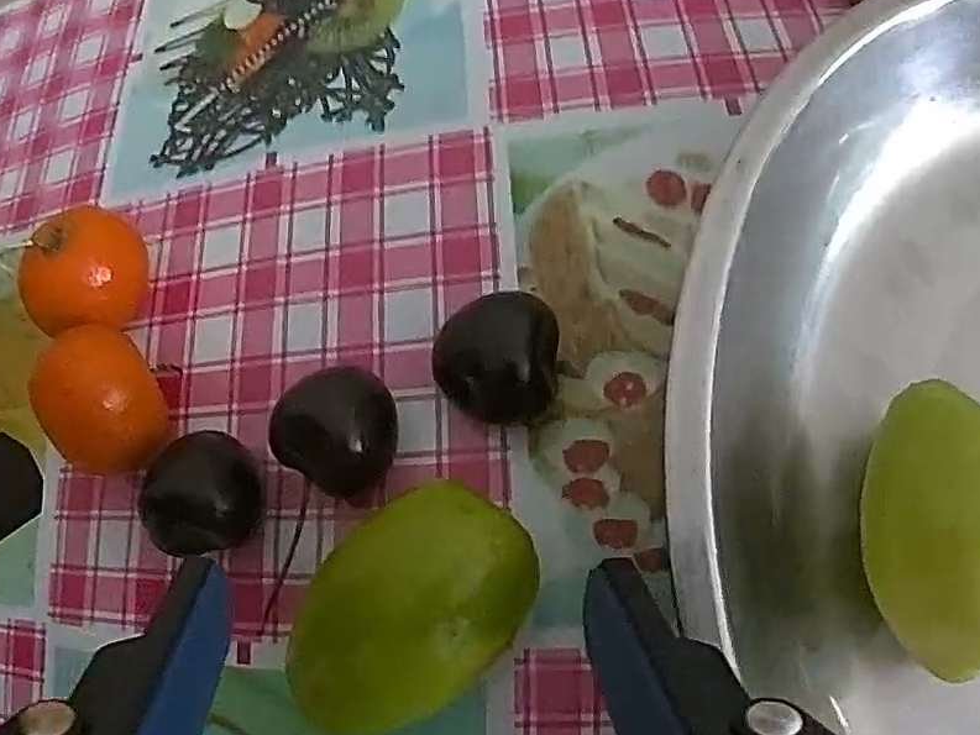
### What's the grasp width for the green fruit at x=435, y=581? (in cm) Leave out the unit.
3.6

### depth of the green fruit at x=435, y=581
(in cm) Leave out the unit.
12.6

